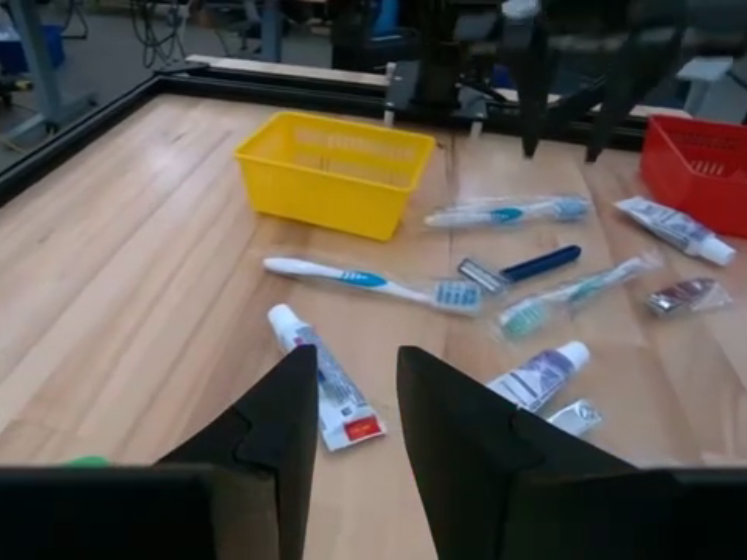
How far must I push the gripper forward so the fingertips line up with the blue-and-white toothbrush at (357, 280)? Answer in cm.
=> 24.1
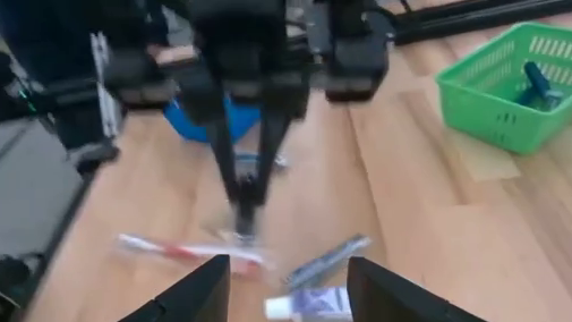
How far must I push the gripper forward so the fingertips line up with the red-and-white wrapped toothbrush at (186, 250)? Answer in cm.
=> 21.7
